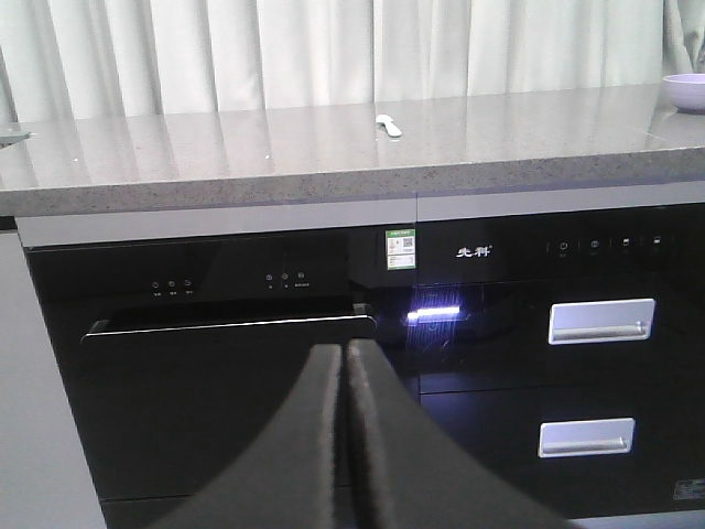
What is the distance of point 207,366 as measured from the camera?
90.5 cm

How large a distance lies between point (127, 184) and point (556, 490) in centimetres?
92.7

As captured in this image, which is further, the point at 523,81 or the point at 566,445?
the point at 523,81

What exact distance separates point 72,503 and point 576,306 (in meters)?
0.949

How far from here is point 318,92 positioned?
1376 mm

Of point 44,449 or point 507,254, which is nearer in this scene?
point 507,254

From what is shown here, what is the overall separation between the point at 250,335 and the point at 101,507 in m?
0.470

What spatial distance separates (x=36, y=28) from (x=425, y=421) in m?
1.560

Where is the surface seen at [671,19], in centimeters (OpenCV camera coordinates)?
(78.4, -52.8, 130.7)

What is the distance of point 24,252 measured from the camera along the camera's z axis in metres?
0.825

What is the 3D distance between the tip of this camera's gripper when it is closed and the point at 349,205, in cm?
69.6

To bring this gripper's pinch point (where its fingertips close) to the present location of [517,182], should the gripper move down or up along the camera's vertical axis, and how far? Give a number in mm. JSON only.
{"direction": "up", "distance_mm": 116}

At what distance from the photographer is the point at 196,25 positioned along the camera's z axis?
4.306ft

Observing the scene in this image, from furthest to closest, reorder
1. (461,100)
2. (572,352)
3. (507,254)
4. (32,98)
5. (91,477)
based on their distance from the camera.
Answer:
(32,98), (461,100), (91,477), (572,352), (507,254)

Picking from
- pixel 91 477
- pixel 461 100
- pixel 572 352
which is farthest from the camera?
pixel 461 100

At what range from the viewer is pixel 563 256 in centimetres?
85.0

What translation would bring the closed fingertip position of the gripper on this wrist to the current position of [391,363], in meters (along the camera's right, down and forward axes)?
(0.088, 0.171, 0.799)

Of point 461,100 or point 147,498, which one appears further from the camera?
point 461,100

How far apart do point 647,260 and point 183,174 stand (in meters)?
0.715

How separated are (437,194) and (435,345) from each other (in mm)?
263

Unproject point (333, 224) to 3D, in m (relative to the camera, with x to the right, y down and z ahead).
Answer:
(-0.008, -0.028, 0.823)

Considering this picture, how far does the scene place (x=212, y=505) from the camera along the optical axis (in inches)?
2.49

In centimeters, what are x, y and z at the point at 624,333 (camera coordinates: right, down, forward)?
(46.3, 14.7, 90.4)

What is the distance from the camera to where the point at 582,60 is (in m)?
1.346

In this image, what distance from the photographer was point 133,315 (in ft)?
2.863

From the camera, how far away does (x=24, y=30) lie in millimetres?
1335

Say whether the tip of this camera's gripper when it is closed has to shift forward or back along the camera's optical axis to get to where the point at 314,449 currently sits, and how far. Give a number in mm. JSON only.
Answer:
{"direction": "back", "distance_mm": 43}
